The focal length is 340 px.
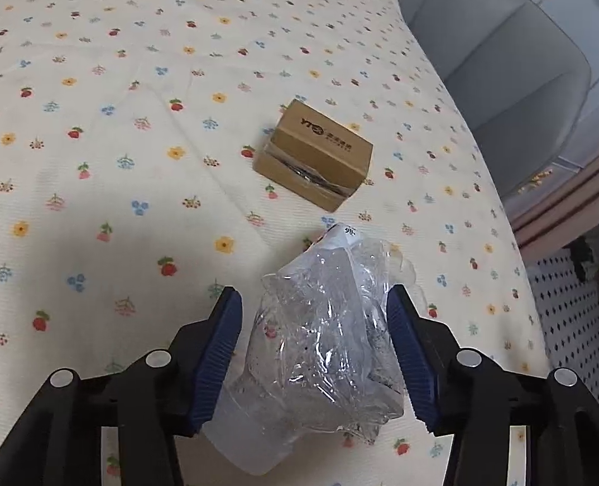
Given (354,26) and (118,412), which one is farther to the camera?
(354,26)

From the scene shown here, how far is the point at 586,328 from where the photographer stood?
1572 mm

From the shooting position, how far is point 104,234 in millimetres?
119

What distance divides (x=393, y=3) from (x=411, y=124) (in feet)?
1.08

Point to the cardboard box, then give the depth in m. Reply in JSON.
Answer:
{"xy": [315, 168], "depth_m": 0.148}

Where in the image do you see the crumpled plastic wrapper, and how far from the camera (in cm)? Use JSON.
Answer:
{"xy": [329, 341], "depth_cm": 11.8}

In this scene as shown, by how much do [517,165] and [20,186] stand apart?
0.57m

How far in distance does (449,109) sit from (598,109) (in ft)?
2.77

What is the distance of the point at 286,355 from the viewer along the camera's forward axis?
11.6 centimetres

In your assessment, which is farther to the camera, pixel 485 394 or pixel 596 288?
pixel 596 288

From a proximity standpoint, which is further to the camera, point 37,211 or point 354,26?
point 354,26

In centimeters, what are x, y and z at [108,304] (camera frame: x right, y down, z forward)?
(-6.9, 2.4, 11.0)

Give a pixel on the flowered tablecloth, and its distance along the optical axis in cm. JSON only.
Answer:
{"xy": [33, 101], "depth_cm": 12.4}

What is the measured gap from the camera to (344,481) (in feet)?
0.37

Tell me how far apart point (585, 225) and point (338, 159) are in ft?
4.75

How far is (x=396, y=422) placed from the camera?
13.2 centimetres

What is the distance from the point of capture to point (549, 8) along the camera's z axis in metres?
0.68

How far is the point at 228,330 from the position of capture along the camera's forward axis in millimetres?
99

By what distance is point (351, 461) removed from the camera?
0.384 ft

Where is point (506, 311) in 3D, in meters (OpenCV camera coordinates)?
(0.134, 0.048, 0.193)
